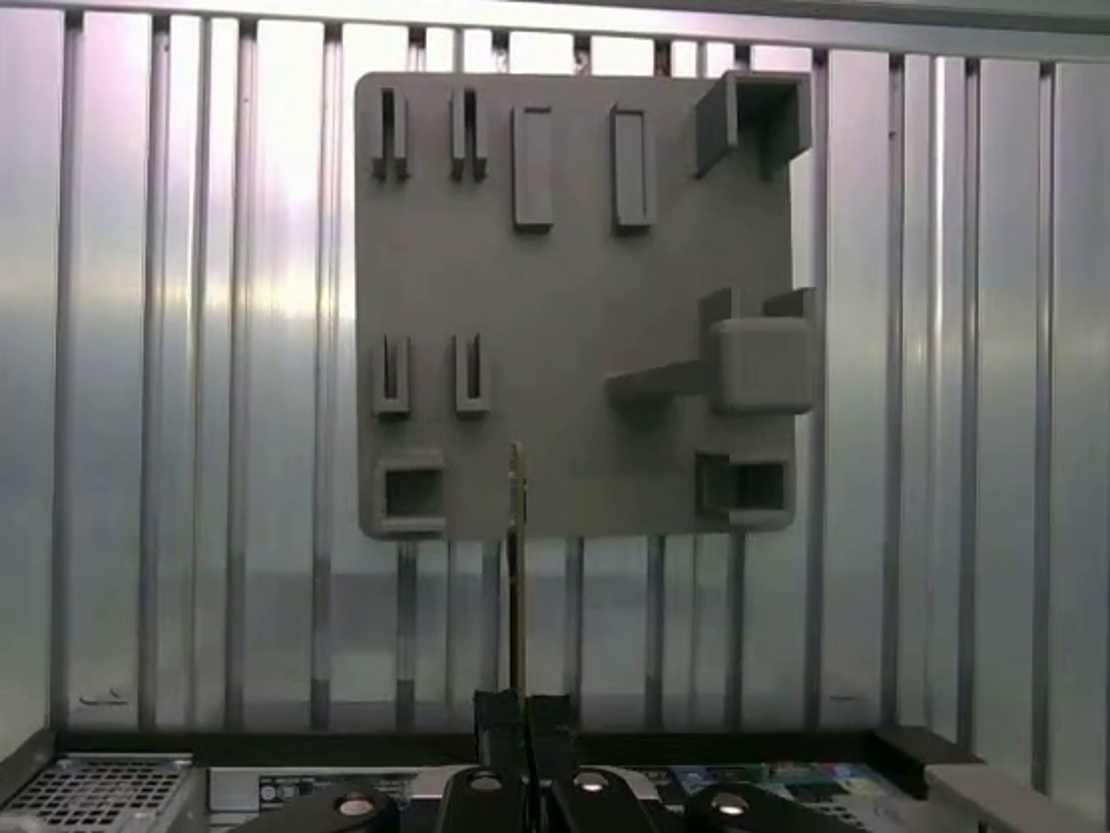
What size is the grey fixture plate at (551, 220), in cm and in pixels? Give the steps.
Actual size ≈ 21.5 cm
Edges: (582, 78), (582, 535)
Apparent size = 535 - 78 = 457 px
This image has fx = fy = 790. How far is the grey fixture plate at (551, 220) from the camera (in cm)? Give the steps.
Distance = focal length · actual size / apparent size = 790 · 21.5 / 457 = 37.2 cm
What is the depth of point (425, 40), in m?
0.377
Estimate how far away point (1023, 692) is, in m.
0.389
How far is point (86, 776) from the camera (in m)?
0.334
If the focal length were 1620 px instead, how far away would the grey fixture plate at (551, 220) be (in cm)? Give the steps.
Distance = focal length · actual size / apparent size = 1620 · 21.5 / 457 = 76.2 cm
